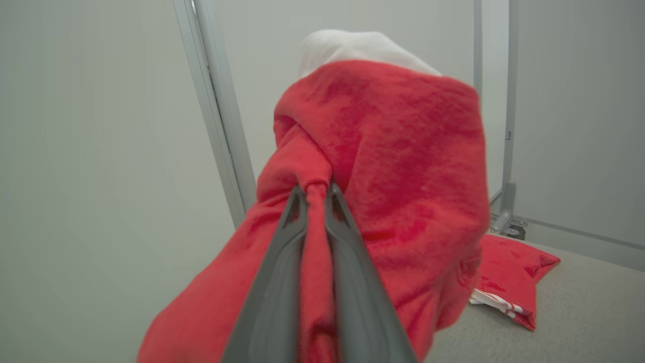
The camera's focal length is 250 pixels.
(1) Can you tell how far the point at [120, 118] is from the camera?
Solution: 393 millimeters
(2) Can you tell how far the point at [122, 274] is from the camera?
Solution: 418 millimeters
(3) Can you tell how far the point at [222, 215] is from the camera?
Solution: 506 millimeters
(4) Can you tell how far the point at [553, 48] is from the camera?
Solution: 760 millimeters
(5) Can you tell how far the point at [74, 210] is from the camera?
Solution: 371 millimeters
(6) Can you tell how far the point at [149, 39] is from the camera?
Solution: 404 millimeters
